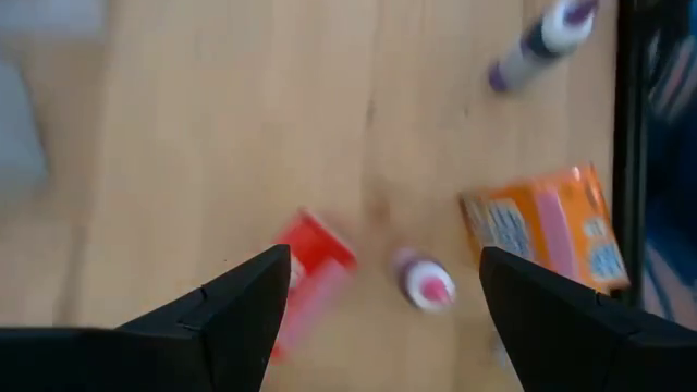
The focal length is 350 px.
How much space is there between your fingertips and the pink-capped bottle at (424, 285) in millimeters? Roughly is fine.
It measures 117 mm.
pointing at the red packet at (310, 273): required horizontal and vertical move
(Unit: millimeters) Roughly is fine.
Move 32 mm to the left and 47 mm down to align with the red packet at (310, 273).
